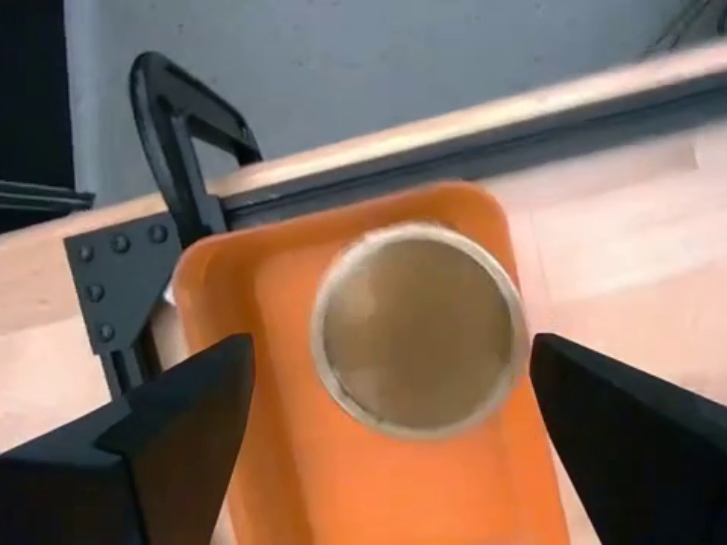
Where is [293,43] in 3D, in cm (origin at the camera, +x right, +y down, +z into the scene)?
(-15.6, -50.3, 107.2)

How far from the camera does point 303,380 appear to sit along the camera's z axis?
0.815ft

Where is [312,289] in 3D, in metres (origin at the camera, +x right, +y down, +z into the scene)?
(-0.025, 0.009, 0.243)

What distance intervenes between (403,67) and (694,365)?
3.132 feet

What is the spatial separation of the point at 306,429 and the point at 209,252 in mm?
112

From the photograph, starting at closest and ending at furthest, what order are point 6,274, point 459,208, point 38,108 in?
point 459,208
point 6,274
point 38,108

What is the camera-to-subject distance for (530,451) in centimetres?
23.7

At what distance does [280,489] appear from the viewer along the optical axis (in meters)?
0.240

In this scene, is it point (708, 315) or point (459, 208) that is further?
point (708, 315)

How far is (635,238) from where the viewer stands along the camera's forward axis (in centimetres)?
22.9

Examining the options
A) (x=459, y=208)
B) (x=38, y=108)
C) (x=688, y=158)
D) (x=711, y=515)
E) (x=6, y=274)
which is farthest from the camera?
(x=38, y=108)

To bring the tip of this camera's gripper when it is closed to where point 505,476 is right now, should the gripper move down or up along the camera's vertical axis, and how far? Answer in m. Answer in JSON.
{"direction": "down", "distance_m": 0.081}

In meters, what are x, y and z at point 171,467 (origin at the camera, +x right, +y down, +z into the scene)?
(-0.027, 0.027, 0.067)

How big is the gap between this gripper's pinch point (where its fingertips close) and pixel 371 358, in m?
0.023

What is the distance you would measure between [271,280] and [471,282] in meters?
0.137

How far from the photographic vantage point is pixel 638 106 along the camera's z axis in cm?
20.6

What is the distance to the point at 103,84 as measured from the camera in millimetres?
1113

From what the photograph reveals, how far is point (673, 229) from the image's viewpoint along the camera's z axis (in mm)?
227

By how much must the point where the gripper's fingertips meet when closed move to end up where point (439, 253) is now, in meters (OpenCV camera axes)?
(0.014, -0.025, 0.018)

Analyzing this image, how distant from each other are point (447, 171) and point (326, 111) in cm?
92.1

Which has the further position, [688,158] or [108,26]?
[108,26]

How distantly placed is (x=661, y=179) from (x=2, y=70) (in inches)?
44.90

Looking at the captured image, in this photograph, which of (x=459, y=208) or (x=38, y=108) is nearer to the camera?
(x=459, y=208)

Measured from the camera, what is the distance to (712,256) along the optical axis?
8.94 inches

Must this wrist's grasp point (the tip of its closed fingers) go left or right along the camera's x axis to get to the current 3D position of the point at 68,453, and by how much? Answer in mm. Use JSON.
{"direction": "left", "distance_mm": 41}

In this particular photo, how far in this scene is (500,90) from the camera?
1.037 meters

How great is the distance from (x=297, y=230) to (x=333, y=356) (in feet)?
0.228
